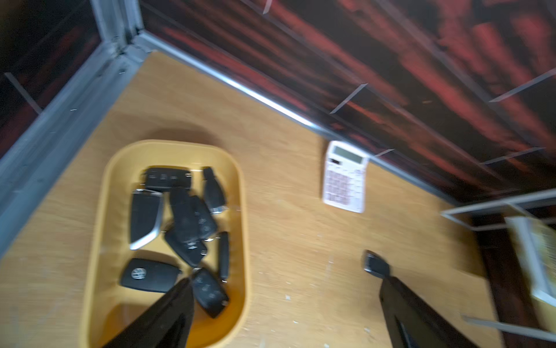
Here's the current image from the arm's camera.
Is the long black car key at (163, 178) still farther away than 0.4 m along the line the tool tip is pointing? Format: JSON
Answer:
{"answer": false}
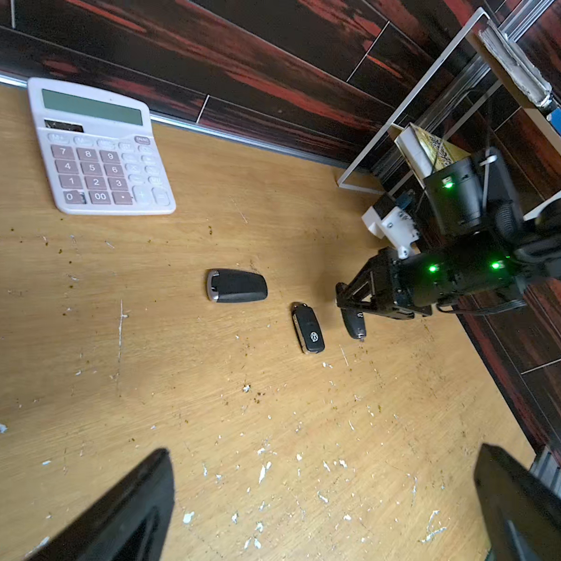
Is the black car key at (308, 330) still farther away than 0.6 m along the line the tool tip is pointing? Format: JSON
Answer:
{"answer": false}
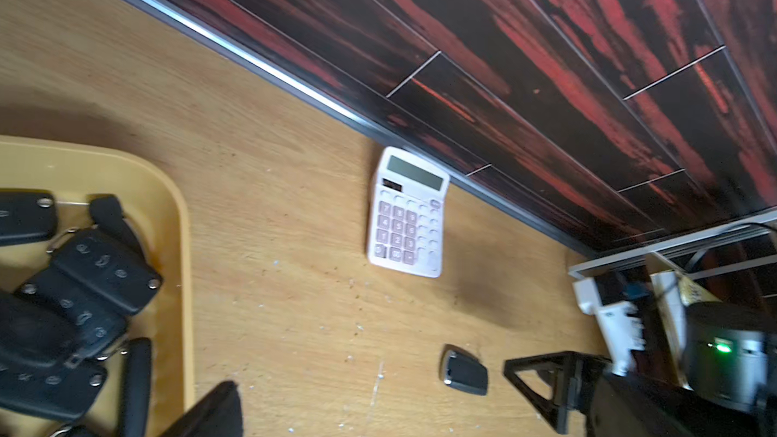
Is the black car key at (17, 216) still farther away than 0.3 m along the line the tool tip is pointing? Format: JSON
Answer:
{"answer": false}
